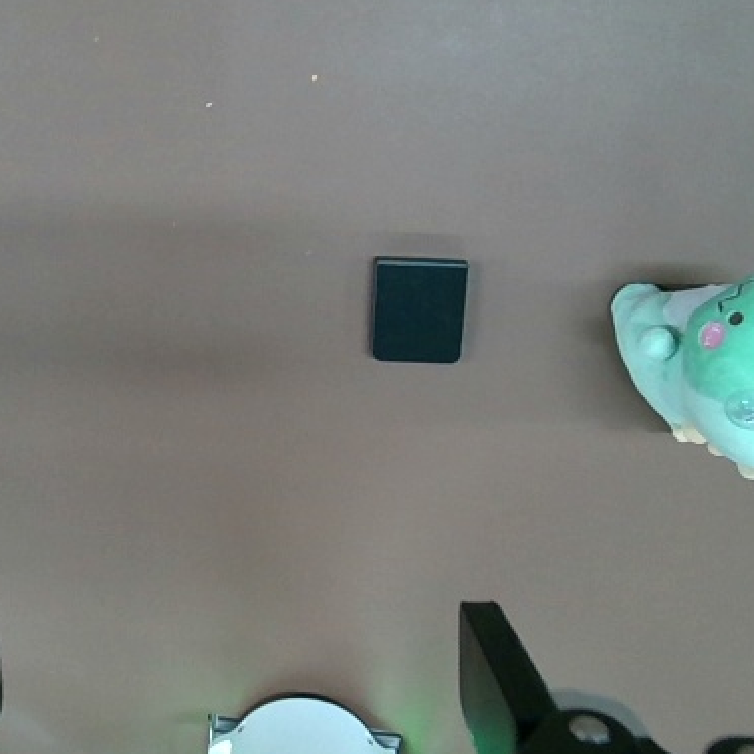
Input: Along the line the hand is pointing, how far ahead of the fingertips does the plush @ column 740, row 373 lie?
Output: 0.296 meters
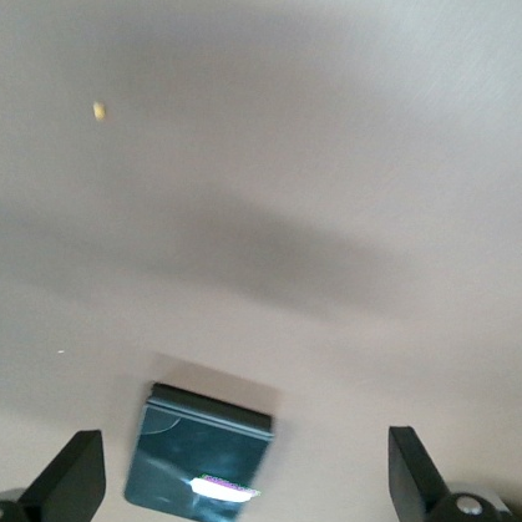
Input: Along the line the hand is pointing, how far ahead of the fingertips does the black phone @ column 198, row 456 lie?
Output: 0.098 meters
